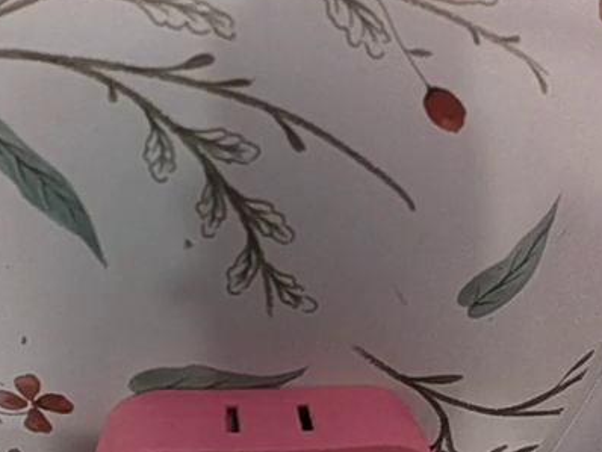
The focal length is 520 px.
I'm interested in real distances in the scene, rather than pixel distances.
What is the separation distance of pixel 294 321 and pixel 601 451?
0.447 ft

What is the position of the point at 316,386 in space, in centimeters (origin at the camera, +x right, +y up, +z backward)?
(0.3, -3.0, -9.3)

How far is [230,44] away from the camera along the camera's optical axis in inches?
2.70

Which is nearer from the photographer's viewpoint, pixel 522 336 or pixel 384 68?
pixel 384 68

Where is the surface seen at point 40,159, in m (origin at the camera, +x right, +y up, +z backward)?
(-0.039, 0.010, -0.070)

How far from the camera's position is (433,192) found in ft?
0.27

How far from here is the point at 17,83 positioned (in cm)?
6.5

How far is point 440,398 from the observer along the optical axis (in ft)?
0.33

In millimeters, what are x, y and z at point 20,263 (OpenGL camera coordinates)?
(-45, -6, -75)

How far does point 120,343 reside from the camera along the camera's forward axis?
0.274 ft

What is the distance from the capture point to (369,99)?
0.245 ft

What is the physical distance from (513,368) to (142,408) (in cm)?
7.5

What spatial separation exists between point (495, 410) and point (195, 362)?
0.219 ft

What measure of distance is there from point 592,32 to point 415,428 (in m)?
0.08

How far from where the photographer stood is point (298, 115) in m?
0.07

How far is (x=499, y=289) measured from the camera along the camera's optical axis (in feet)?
0.30

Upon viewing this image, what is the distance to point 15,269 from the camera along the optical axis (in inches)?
2.96

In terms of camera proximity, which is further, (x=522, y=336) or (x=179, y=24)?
(x=522, y=336)

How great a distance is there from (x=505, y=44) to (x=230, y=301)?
0.06 m

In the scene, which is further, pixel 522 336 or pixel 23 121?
pixel 522 336
